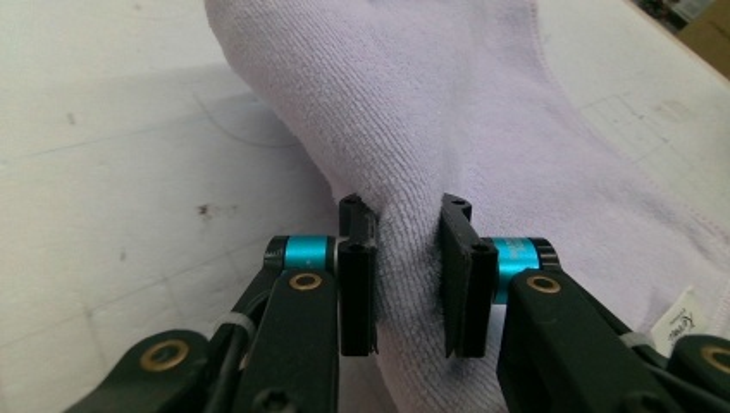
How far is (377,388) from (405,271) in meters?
0.05

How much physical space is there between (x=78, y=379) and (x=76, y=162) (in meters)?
0.07

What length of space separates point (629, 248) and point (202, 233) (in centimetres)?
19.7

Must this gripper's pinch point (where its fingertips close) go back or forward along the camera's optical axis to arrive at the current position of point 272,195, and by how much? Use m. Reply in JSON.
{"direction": "forward", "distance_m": 0.024}

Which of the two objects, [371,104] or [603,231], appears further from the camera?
[603,231]

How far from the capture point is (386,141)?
0.09 metres

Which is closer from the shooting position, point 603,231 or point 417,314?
point 417,314

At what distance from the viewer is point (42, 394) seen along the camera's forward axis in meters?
0.09

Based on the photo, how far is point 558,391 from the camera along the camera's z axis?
53 mm

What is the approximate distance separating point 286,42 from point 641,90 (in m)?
0.32

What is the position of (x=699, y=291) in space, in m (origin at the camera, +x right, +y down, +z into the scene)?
(0.169, 0.043, 0.186)

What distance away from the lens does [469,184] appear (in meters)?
0.17

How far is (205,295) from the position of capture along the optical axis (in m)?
0.11

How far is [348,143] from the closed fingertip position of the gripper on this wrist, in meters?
0.03

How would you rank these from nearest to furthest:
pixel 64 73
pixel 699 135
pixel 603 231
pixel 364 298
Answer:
pixel 364 298 → pixel 64 73 → pixel 603 231 → pixel 699 135

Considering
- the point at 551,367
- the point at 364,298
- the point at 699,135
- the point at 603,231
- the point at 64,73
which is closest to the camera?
the point at 551,367

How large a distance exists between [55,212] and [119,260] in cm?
2.5

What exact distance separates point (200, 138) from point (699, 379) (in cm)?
14.9

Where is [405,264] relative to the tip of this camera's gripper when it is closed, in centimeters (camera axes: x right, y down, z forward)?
(-0.1, 0.7, -2.5)

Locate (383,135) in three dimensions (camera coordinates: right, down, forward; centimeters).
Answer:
(0.5, -1.8, 9.4)

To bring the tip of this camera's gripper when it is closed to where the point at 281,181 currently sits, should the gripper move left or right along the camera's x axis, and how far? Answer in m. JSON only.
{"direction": "left", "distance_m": 0.042}

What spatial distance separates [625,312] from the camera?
163mm

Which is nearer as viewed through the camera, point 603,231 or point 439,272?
point 439,272

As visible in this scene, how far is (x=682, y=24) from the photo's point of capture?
8.607ft

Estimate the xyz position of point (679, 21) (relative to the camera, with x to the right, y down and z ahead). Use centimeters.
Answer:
(224.5, -130.8, 263.8)

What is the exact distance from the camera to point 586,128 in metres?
0.23

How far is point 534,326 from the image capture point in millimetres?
61
